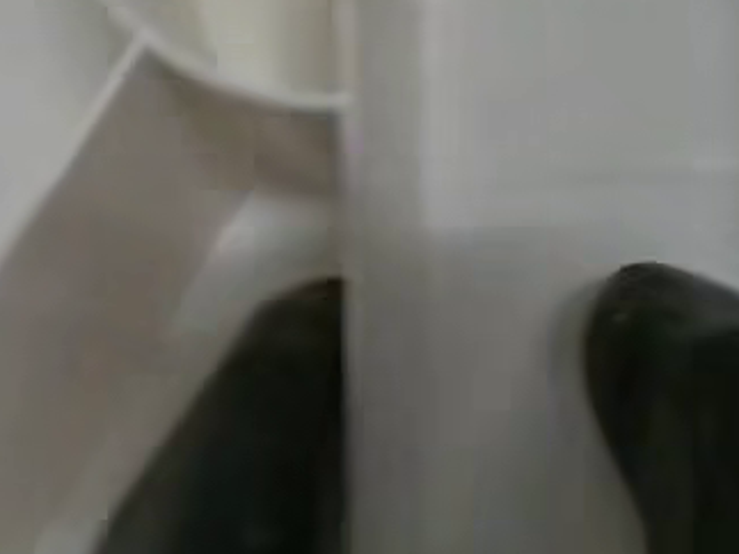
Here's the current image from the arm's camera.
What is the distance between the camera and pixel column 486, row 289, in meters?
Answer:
Estimated at 0.107 m.
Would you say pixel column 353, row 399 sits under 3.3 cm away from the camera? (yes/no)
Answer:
no
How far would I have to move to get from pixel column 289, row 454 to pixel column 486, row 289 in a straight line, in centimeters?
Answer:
Roughly 4.5 cm.
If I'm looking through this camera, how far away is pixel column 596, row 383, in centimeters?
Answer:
Estimated at 9.0 cm.
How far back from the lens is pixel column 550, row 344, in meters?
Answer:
It's 0.104 m away.
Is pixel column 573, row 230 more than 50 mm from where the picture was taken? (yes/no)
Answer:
yes
